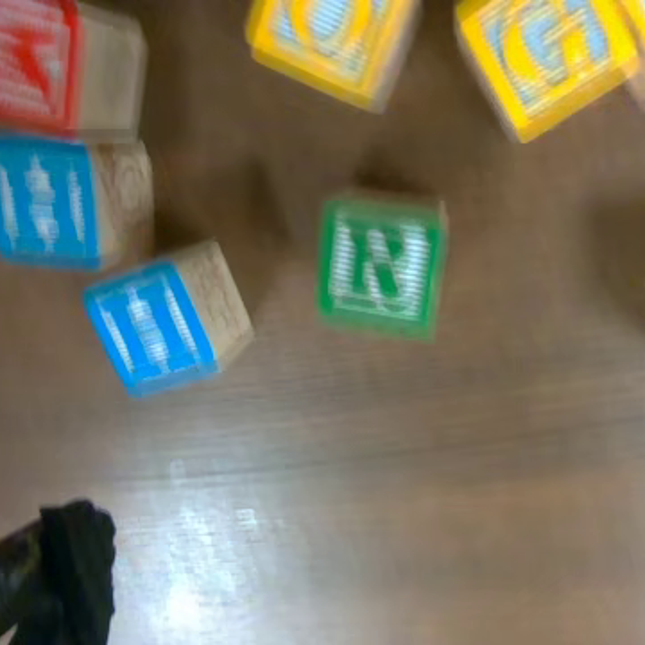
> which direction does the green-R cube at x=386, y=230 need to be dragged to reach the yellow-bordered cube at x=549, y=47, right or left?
right
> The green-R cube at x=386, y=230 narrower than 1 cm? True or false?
false
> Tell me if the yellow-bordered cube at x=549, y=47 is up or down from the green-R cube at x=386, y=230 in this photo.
up
